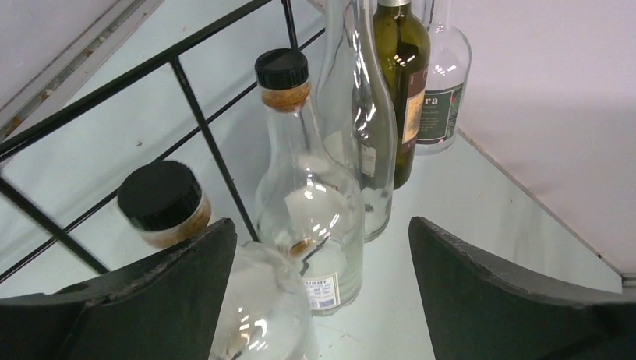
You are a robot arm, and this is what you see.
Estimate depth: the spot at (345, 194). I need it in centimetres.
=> 25.7 cm
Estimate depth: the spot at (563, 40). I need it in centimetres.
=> 43.5 cm
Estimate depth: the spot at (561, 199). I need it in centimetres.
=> 68.9 cm
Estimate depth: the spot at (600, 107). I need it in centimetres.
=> 49.3 cm
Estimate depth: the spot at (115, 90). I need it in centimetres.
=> 14.1 cm
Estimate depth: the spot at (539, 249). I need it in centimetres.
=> 65.3 cm
